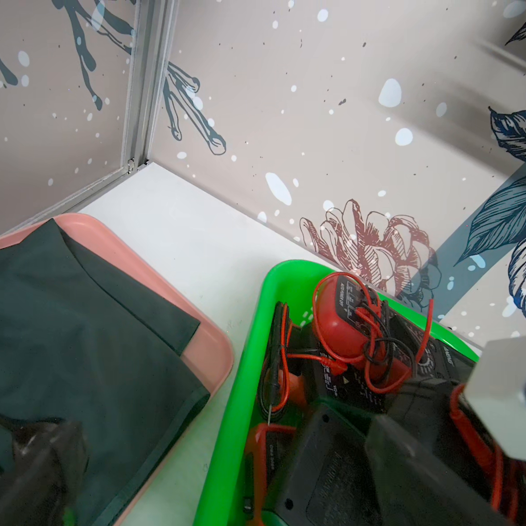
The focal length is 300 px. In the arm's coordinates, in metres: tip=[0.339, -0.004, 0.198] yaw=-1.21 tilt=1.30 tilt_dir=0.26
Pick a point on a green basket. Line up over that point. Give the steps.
Green basket: at (293, 277)
Where the gripper would land: (138, 525)
Gap right in the picture ≈ 0.107 m
Gap up in the picture ≈ 0.183 m
Picture right, in the arm's axes = (cos(yaw), sin(yaw)) = (cos(-1.21), sin(-1.21)) = (0.353, -0.936)
Picture up, in the arm's axes = (-sin(yaw), cos(yaw)) = (0.936, 0.353)
Move = gap right × picture right + gap up × picture up = 0.107 × (0.353, -0.936) + 0.183 × (0.936, 0.353) = (0.209, -0.036) m
Goal = tip + move = (0.339, -0.004) + (0.209, -0.036) = (0.548, -0.040) m
Length of the move = √(0.209² + (-0.036)²) = 0.212 m
Lined up to begin with (within 0.02 m)? 0.212 ≥ 0.02, so no
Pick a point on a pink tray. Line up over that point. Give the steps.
Pink tray: at (207, 355)
Where the gripper would land: (138, 525)
Gap right in the picture ≈ 0.044 m
Gap up in the picture ≈ 0.134 m
Picture right, in the arm's axes = (cos(yaw), sin(yaw)) = (cos(-1.21), sin(-1.21)) = (0.353, -0.936)
Picture up, in the arm's axes = (-sin(yaw), cos(yaw)) = (0.936, 0.353)
Move = gap right × picture right + gap up × picture up = 0.044 × (0.353, -0.936) + 0.134 × (0.936, 0.353) = (0.141, 0.006) m
Goal = tip + move = (0.339, -0.004) + (0.141, 0.006) = (0.480, 0.002) m
Length of the move = √(0.141² + 0.006²) = 0.141 m
Lined up to begin with (within 0.02 m)? 0.141 ≥ 0.02, so no
